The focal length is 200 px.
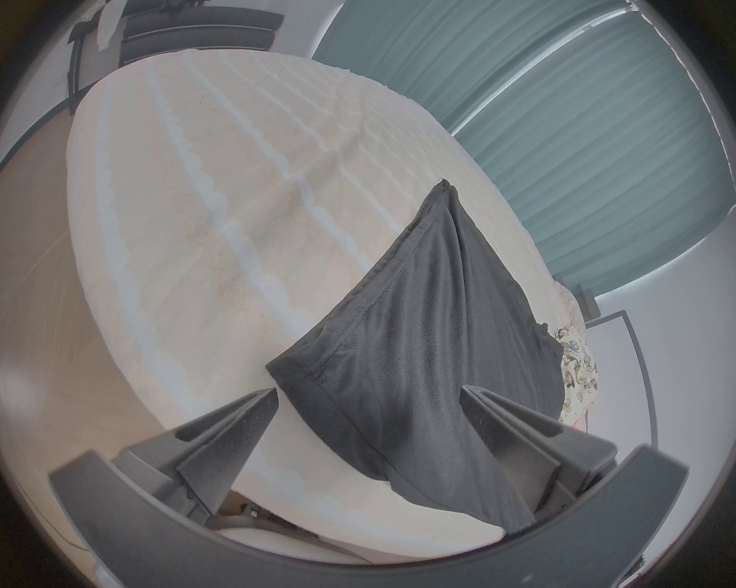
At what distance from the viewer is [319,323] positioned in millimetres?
129

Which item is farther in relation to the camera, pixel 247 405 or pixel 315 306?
pixel 315 306

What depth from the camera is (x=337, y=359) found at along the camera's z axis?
0.395ft

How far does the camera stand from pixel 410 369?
145 mm

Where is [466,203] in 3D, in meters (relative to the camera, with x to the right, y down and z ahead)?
(0.236, -0.218, 0.420)

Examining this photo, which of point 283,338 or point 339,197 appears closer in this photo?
point 283,338

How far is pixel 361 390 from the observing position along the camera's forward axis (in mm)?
118

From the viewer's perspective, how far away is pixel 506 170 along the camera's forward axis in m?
1.099

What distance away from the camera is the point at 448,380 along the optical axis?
16.6 centimetres

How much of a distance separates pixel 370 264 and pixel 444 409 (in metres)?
0.140

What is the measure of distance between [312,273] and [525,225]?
175.6 cm

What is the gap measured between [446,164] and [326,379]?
0.619 m

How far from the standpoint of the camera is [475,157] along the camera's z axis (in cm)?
116.4

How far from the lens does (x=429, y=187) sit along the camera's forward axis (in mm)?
326

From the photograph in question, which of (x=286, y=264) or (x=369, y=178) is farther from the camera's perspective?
(x=369, y=178)

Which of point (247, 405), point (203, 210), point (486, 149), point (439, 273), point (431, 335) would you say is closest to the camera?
point (247, 405)

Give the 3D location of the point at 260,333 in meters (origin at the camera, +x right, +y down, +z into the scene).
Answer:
(-0.063, 0.023, 0.107)

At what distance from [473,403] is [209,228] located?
18.3cm

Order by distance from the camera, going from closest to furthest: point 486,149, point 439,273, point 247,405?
point 247,405 → point 439,273 → point 486,149

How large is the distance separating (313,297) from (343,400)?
0.229 ft

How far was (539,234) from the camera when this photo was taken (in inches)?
47.79

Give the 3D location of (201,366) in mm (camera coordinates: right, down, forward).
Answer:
(-87, 38, 83)

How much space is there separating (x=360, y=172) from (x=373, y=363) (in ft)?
0.725
